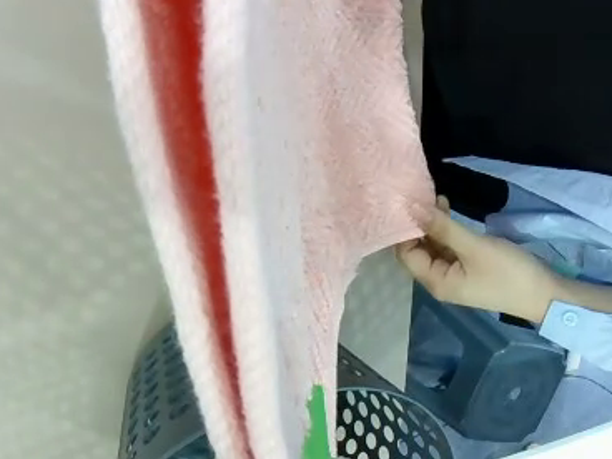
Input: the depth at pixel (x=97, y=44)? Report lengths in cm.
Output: 42.5 centimetres
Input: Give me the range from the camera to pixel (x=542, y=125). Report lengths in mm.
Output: 422 millimetres
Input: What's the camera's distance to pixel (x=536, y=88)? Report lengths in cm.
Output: 41.8 centimetres
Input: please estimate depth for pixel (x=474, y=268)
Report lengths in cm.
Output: 47.3 centimetres
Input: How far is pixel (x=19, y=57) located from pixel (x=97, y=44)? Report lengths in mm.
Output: 61 millimetres
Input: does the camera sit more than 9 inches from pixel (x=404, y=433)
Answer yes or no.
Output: yes
